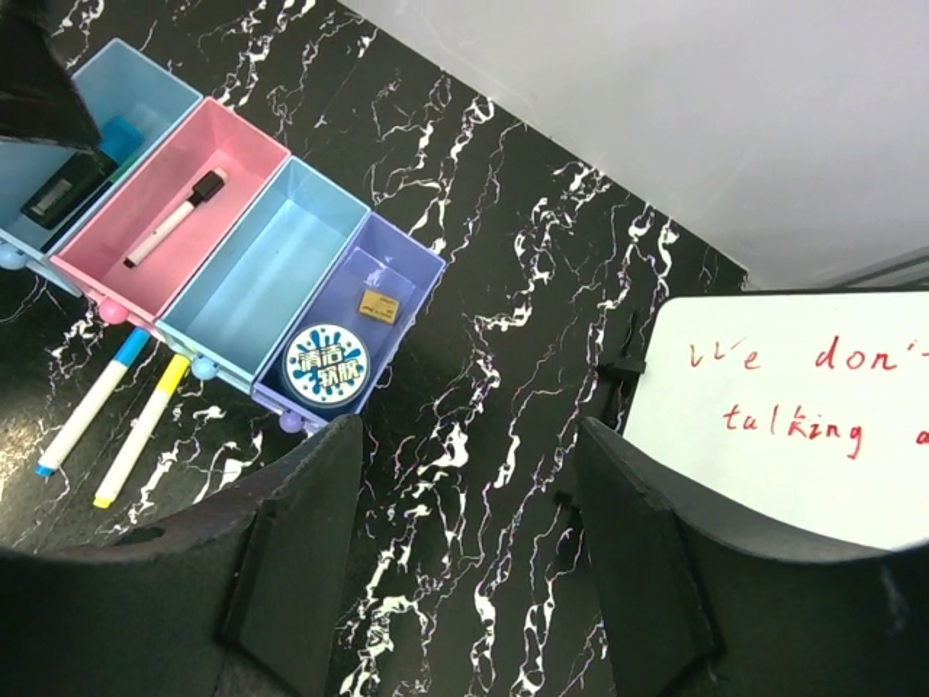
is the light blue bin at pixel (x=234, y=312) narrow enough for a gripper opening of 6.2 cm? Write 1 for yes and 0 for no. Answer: 0
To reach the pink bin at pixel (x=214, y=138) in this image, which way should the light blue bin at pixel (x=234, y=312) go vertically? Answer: Up
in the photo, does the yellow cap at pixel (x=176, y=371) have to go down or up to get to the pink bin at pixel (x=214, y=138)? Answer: Up
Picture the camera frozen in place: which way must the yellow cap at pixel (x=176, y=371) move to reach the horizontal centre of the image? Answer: Right
